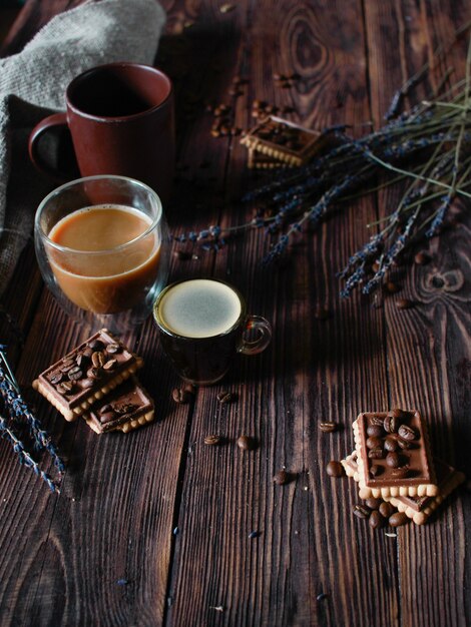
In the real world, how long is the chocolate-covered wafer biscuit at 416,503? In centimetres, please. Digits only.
5.8
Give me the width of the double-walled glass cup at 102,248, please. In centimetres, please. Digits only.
8.5
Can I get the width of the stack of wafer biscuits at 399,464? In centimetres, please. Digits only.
6.8
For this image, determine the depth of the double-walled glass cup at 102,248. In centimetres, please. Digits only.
73.3
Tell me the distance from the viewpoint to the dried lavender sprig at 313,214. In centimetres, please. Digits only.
80.2
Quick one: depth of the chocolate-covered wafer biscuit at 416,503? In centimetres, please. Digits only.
63.6
